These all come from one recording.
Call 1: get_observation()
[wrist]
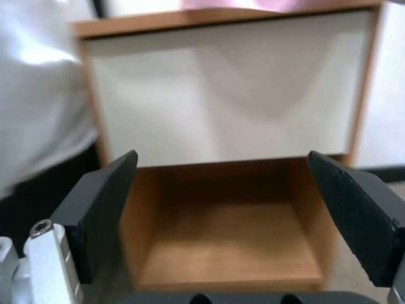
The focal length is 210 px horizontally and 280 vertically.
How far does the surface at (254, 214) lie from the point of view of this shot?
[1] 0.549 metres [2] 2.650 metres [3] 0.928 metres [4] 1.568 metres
1
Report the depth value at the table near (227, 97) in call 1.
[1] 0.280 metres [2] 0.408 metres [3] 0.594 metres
1
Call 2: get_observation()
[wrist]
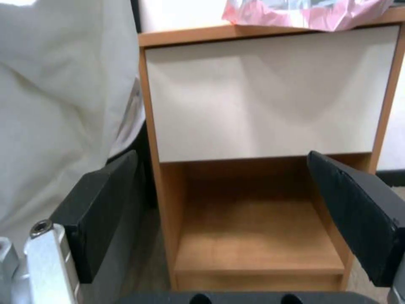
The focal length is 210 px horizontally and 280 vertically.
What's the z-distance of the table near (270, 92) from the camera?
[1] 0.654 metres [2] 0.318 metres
2
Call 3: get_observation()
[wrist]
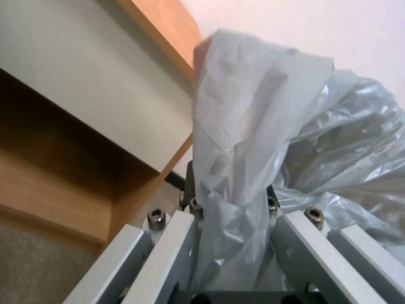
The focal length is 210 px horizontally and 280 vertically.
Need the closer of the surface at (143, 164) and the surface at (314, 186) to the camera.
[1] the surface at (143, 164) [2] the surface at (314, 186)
2
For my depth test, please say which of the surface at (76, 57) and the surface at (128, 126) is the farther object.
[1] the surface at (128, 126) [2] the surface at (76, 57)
1
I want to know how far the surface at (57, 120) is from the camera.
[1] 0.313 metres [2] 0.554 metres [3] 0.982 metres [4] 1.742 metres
2
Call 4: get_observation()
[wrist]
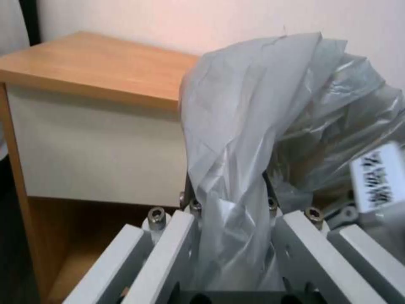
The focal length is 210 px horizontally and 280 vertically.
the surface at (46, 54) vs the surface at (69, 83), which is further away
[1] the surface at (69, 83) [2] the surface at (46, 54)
2
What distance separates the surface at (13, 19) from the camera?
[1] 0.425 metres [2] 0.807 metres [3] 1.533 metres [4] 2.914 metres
1
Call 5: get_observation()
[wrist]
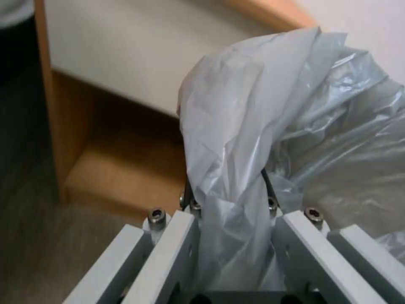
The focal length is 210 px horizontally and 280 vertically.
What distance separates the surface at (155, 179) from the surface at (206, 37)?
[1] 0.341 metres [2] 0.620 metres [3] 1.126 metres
1
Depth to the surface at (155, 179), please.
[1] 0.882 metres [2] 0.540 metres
2
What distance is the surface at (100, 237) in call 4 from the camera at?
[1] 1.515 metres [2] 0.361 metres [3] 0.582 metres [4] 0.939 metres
3
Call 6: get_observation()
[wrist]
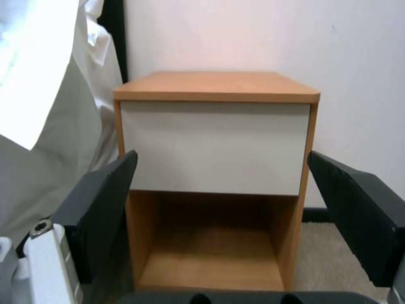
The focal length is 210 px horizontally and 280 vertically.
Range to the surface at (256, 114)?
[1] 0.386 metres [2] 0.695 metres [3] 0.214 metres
1
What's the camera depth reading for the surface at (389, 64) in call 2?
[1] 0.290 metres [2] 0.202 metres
1
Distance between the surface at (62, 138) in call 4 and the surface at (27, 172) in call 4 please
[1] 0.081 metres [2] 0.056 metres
1
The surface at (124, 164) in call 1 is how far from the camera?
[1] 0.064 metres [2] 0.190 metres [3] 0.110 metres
3
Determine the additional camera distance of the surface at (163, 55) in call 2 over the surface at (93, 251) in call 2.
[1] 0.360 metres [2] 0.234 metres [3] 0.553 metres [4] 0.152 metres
2
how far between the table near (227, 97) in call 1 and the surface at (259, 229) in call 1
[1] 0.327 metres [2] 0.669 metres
1
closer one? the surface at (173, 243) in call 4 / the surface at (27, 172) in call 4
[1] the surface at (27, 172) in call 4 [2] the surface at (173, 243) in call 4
2
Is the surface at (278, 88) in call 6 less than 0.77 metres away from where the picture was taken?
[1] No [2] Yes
2
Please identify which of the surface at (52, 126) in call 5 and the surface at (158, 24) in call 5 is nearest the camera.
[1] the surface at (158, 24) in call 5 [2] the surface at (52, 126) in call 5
1
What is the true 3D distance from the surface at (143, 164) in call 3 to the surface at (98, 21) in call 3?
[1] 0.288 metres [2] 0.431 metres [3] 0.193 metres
1
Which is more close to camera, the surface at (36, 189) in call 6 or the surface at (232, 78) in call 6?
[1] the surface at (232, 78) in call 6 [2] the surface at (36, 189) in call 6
2
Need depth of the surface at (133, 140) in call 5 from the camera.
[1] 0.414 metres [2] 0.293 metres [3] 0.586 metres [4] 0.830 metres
3
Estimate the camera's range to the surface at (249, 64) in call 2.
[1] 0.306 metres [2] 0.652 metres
1
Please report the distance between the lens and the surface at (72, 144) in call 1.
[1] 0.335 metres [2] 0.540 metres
1
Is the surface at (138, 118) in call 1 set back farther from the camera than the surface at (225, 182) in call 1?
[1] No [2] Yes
1
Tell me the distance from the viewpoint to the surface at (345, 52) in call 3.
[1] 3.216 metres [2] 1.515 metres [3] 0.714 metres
3
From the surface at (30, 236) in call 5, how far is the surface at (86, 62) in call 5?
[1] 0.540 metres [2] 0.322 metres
2
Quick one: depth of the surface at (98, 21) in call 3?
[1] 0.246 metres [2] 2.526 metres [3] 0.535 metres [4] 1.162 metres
1
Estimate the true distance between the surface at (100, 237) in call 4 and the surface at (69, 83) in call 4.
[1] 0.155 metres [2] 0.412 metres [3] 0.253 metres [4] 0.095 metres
2
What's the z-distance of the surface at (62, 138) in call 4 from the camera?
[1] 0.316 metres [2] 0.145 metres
1
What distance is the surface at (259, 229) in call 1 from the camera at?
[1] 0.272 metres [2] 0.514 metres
2
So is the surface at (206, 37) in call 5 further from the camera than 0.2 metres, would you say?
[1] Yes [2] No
1
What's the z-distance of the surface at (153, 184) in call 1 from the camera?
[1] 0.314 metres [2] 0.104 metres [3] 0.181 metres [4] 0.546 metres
4
